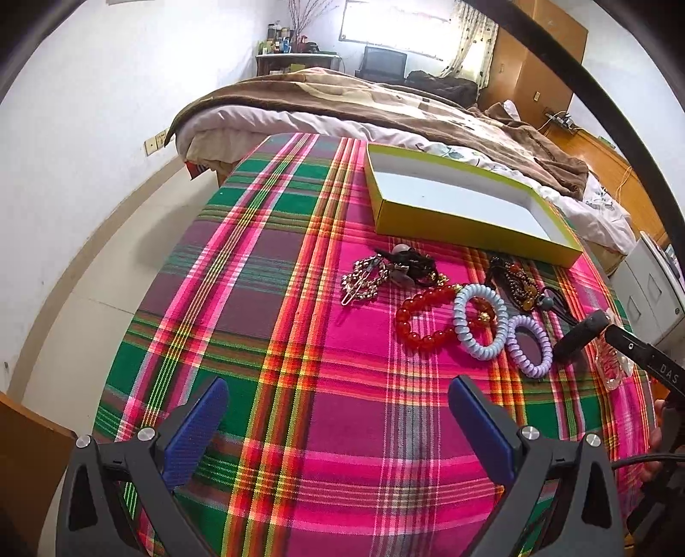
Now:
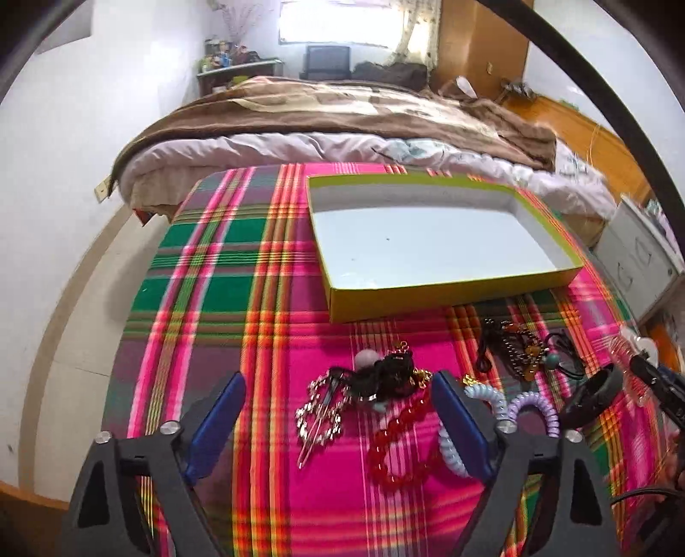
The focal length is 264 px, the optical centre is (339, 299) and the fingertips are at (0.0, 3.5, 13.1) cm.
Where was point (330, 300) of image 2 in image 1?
[380, 210]
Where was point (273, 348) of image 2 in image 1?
[329, 238]
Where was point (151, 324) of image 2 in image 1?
[226, 213]
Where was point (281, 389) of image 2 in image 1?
[333, 263]
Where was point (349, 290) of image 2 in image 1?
[394, 203]
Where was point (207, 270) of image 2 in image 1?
[279, 188]
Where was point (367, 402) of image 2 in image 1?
[399, 276]
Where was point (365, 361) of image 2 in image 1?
[401, 249]
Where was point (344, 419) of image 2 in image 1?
[379, 290]
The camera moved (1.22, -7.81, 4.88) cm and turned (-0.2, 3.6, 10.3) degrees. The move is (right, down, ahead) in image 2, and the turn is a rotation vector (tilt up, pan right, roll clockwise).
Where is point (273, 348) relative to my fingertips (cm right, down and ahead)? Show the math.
Match in image 1: (329, 238)
Lens distortion: small
With the camera's turn undone = (329, 238) rotated by (0.2, -3.6, -10.3) degrees = (301, 241)
Disparity in y = 241 - 348 = -107 px
Pixels from centre = 241 - 299 = -58 px
Depth = (focal length * move down - pixels from centre * move ahead) / disparity = (264 * (-7.81) - (-58) * 4.88) / (-107) = (-2061.84 - (-283.04)) / (-107) = -1778.8 / (-107) = 16.6 cm
Right of the camera ≈ -4.3 cm
Down from the camera ≈ 3.2 cm
Offset = (right, down, depth) - fingertips = (-4.3, 3.2, 16.6) - (0.0, 3.5, 13.1) = (-4.3, -0.3, 3.5) cm
Between the fingers? no
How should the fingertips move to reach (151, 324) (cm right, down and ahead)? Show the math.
Match in image 1: (226, 213)
Lens distortion: too large to triangulate
Depth by eye ≈ 16.2 cm
Right of the camera ≈ -14.3 cm
Down from the camera ≈ 1.9 cm
Offset = (right, down, depth) - fingertips = (-14.3, 1.9, 16.2) - (0.0, 3.5, 13.1) = (-14.3, -1.6, 3.1) cm
Between the fingers? no
